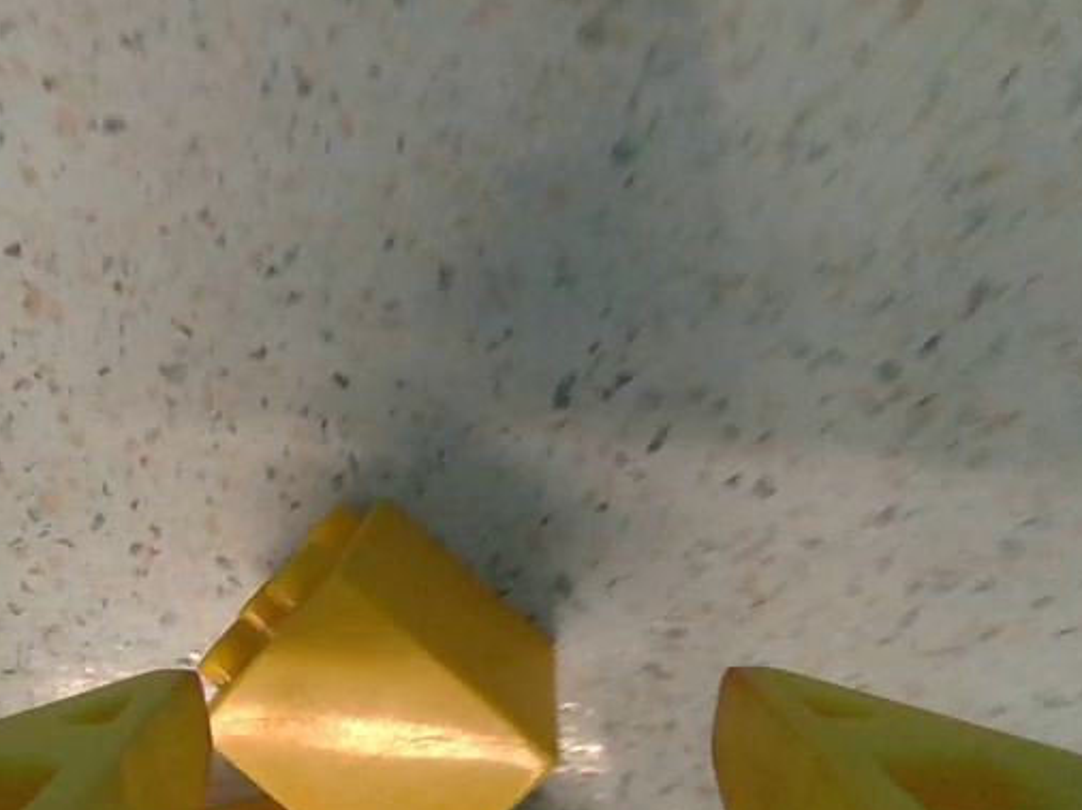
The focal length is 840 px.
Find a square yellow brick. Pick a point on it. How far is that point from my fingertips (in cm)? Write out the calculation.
Where the fingertips would meet: pixel (460, 712), depth ~ 9.3 cm
Square yellow brick: pixel (385, 702), depth ~ 10.8 cm
Forward = object depth - fingertip depth = 10.8 - 9.3 = 1.5 cm
Right of the fingertips ~ -0.9 cm
Down from the fingertips ~ 0.4 cm
Straight-line distance = sqrt(forward**2 + right**2 + down**2) = sqrt(1.5**2 + (-0.9)**2 + 0.4**2) = 1.8 cm
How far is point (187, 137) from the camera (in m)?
0.128
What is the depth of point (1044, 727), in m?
0.131
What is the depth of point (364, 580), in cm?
11.0
